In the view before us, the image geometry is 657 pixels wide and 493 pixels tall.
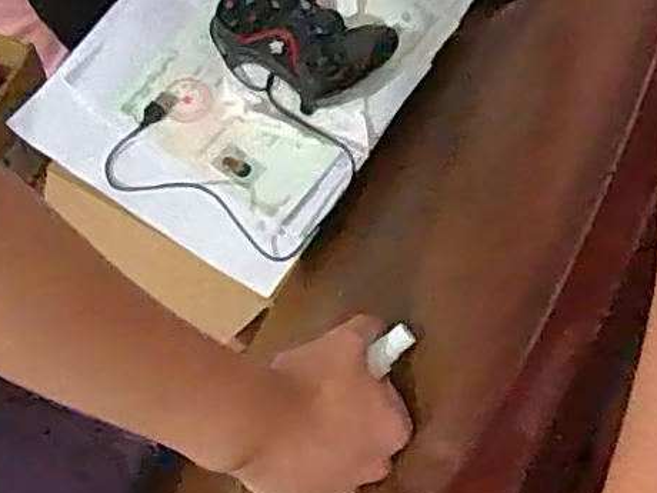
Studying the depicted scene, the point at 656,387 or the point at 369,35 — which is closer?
the point at 656,387

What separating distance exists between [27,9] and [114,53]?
33.5 cm

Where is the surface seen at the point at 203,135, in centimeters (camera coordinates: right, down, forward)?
(-10.6, -9.4, 67.1)

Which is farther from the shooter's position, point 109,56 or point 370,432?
point 109,56

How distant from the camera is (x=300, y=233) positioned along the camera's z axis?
25.74 inches

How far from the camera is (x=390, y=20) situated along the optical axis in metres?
0.706

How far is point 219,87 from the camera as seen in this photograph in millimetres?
684

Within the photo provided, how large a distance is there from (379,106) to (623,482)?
0.424 metres

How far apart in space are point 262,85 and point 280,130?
60 mm

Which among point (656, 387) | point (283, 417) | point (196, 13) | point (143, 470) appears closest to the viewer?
point (656, 387)

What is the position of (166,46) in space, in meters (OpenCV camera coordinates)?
(-0.142, -0.174, 0.691)

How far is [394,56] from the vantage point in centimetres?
69.4

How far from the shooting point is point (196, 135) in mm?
671

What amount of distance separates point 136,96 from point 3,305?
0.382m

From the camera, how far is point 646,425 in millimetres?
328

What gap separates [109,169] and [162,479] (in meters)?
0.257

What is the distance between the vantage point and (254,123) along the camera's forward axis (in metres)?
0.670

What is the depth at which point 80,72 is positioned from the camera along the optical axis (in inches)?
26.64

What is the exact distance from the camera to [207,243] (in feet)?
2.118

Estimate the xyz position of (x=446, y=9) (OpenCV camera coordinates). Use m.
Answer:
(0.104, -0.210, 0.712)

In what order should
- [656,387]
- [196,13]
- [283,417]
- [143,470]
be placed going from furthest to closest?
1. [196,13]
2. [143,470]
3. [283,417]
4. [656,387]

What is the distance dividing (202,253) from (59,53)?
43.3 cm

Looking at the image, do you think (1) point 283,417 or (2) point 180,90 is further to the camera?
(2) point 180,90
